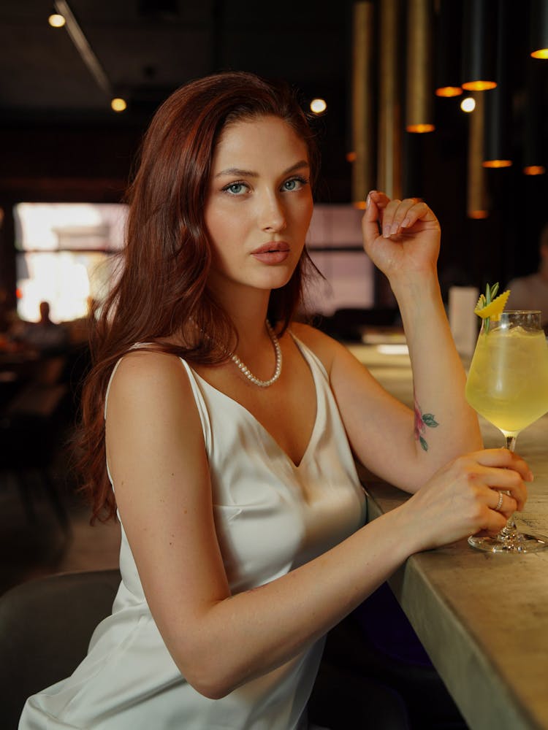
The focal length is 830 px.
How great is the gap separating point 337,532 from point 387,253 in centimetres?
48

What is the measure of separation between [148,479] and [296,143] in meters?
0.63

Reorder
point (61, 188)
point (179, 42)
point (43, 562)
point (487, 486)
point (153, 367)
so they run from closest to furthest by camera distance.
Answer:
point (487, 486), point (153, 367), point (43, 562), point (179, 42), point (61, 188)

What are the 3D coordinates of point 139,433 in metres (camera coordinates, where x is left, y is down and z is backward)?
(0.18, 0.09, -1.10)

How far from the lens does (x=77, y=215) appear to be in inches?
499

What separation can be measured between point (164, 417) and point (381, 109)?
275 centimetres

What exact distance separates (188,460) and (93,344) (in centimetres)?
59

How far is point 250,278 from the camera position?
52.6 inches

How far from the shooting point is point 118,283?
1461 mm

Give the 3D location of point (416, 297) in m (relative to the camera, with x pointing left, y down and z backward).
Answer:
(-0.24, -0.11, -1.38)

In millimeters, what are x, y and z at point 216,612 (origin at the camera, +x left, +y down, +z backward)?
(70, 302, -1007)

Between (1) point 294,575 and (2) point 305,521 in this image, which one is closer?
(1) point 294,575

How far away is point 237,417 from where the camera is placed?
1247mm

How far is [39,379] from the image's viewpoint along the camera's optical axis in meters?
5.22

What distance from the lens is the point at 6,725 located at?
1249 millimetres

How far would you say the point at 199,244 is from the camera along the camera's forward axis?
1305 mm

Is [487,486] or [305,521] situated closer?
[487,486]

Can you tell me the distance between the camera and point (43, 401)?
15.9 feet

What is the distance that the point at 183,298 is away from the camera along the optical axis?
52.2 inches

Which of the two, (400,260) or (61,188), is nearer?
(400,260)

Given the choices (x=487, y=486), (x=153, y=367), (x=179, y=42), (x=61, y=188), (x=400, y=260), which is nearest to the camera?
(x=487, y=486)

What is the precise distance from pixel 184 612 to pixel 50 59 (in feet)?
28.2

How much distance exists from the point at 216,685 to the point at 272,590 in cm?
14
